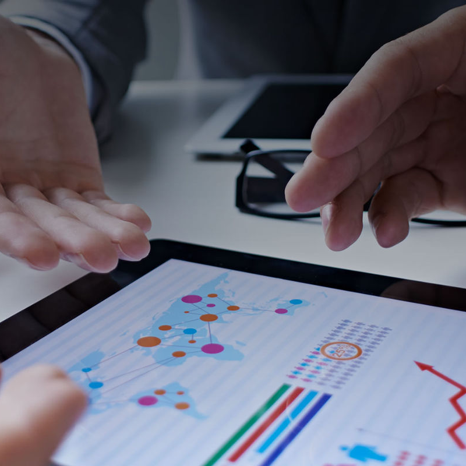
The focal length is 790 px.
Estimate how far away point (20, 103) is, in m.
0.376
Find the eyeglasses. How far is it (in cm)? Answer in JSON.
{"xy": [276, 177], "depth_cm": 40.9}
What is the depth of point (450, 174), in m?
0.357
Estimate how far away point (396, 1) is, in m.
0.626
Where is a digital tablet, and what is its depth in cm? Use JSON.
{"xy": [268, 114], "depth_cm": 51.1}
